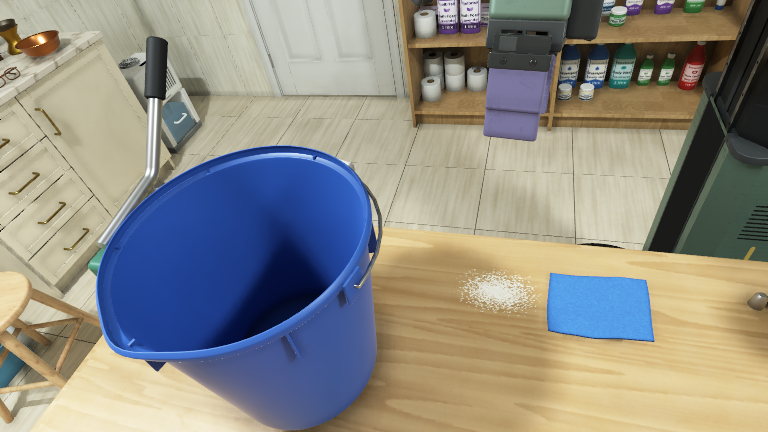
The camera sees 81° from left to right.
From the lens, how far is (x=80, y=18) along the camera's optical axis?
247.1 cm

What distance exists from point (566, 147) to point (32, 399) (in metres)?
2.481

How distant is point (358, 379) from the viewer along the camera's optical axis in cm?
55.7

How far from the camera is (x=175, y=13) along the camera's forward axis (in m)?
2.780

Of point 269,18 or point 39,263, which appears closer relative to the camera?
point 39,263

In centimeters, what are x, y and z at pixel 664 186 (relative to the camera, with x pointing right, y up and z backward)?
(120.9, 12.7, -194.9)

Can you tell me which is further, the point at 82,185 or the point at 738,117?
the point at 82,185

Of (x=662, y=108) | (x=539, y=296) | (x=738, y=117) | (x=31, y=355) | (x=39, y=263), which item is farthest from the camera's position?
(x=662, y=108)

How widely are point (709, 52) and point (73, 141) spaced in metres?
2.957

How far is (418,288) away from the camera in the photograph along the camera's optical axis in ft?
2.278

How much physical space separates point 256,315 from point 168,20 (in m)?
2.794

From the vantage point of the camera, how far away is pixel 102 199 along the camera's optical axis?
2136 mm

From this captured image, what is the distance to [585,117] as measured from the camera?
2273 millimetres

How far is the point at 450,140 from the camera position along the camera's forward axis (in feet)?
7.890

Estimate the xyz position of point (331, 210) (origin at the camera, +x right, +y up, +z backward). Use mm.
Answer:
(-67, 7, -579)

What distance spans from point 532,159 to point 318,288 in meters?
1.752

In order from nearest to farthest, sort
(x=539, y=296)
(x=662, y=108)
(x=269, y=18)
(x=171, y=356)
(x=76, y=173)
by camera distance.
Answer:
1. (x=171, y=356)
2. (x=539, y=296)
3. (x=76, y=173)
4. (x=662, y=108)
5. (x=269, y=18)

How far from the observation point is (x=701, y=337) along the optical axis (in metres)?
0.576

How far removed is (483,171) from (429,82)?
64.5 cm

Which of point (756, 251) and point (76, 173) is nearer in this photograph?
point (756, 251)

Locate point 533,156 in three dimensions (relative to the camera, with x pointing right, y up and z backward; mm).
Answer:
(732, 291, -2214)

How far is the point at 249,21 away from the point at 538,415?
2.732 metres

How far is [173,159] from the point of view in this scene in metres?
2.674
